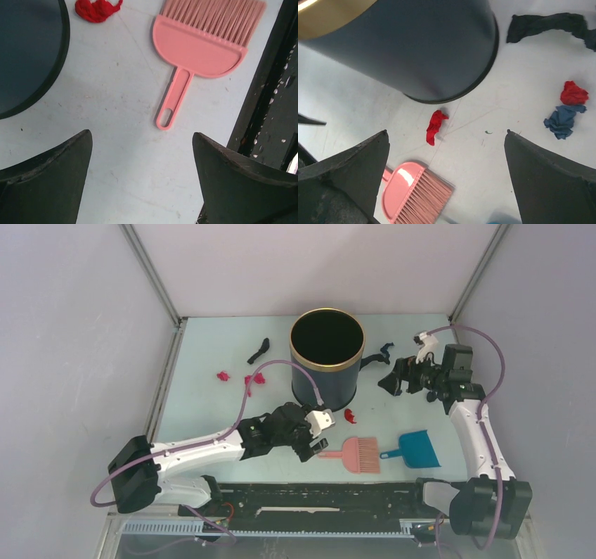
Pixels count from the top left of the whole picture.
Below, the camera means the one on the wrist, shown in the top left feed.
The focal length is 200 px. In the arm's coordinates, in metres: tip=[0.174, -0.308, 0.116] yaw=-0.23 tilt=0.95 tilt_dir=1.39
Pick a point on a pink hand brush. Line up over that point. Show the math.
Pink hand brush: pixel (198, 44)
Where the gripper would land: (147, 131)
Gap right in the image ~ 0.066 m
Gap up in the image ~ 0.110 m
Image right, in the arm's axes = (cos(yaw), sin(yaw)) = (cos(-0.23), sin(-0.23)) = (0.974, -0.228)
Image up, in the arm's axes = (-sin(yaw), cos(yaw)) = (0.228, 0.974)
Move = gap right * image right + gap up * image up = 0.066 * (0.974, -0.228) + 0.110 * (0.228, 0.974) = (0.089, 0.092) m
Target = tip + move = (0.174, -0.308) + (0.089, 0.092) = (0.263, -0.216) m
Length of the move = sqrt(0.089**2 + 0.092**2) = 0.128 m
Lined up to begin with (within 0.02 m)? 0.128 >= 0.02, so no
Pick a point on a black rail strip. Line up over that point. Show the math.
Black rail strip: pixel (280, 93)
Where the gripper would land: (147, 131)
Gap right in the image ~ 0.165 m
Gap up in the image ~ 0.047 m
Image right, in the arm's axes = (cos(yaw), sin(yaw)) = (cos(-0.23), sin(-0.23)) = (0.974, -0.228)
Image up, in the arm's axes = (-sin(yaw), cos(yaw)) = (0.228, 0.974)
Move = gap right * image right + gap up * image up = 0.165 * (0.974, -0.228) + 0.047 * (0.228, 0.974) = (0.171, 0.008) m
Target = tip + move = (0.174, -0.308) + (0.171, 0.008) = (0.345, -0.300) m
Length of the move = sqrt(0.171**2 + 0.008**2) = 0.171 m
Lined up to begin with (within 0.02 m)? 0.171 >= 0.02, so no
